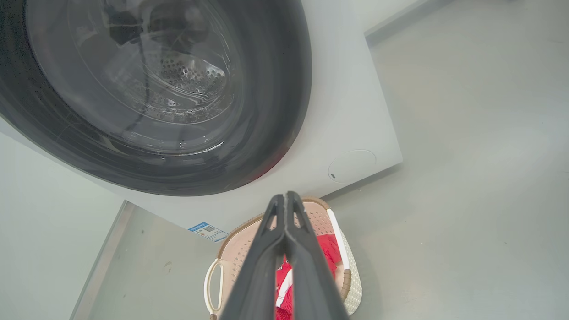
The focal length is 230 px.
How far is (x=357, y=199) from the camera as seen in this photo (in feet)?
1.83

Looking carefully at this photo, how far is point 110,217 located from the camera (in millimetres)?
923

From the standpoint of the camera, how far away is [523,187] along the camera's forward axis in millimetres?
346

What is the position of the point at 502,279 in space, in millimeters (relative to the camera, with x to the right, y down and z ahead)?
(325, 178, 310)

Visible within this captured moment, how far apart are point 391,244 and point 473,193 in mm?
173

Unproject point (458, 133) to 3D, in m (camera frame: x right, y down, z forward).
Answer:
(0.361, -0.054, 0.469)

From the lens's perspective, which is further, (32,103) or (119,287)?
(119,287)

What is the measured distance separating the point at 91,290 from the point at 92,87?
83.7 cm

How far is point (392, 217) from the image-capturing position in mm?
475

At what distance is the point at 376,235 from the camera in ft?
1.57

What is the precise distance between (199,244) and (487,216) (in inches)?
27.97

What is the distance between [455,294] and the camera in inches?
13.43

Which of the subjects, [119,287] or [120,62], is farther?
[119,287]

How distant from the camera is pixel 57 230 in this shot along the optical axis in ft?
2.42

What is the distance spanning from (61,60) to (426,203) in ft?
2.15

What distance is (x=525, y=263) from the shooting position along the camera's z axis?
0.988 feet

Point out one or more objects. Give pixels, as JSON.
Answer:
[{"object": "basket", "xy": [237, 253]}]

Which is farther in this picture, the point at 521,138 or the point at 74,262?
the point at 74,262
